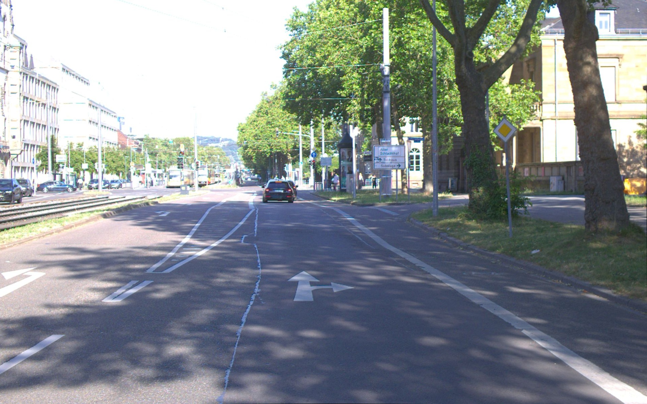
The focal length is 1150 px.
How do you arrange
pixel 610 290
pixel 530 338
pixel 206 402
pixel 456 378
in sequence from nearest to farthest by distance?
pixel 206 402 → pixel 456 378 → pixel 530 338 → pixel 610 290

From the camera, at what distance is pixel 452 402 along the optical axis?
8.13m

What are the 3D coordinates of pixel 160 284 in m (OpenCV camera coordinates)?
(-2.32, 1.25, 16.62)

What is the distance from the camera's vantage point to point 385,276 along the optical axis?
18818mm

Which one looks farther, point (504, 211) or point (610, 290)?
point (504, 211)

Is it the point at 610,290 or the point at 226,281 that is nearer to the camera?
the point at 610,290

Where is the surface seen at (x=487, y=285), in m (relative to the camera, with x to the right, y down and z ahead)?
(2.56, 1.34, 17.74)

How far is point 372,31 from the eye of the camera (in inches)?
2680

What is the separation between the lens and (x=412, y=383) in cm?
882

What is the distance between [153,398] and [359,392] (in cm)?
148

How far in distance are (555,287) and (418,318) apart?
5389 mm

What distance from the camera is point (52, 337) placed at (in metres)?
11.0

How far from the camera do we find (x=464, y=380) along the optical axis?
356 inches

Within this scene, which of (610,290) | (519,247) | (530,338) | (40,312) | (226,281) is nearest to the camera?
(530,338)

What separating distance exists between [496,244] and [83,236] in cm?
1024

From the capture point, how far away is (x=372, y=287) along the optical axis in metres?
16.6

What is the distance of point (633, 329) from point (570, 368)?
10.3 feet

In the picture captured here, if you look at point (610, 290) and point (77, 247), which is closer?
point (610, 290)

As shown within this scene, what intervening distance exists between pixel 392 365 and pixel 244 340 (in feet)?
6.36

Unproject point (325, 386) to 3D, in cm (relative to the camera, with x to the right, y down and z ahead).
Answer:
(3, 140, 861)

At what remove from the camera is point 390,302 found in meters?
14.7

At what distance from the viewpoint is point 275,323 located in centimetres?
1231

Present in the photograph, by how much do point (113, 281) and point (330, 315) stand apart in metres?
4.89
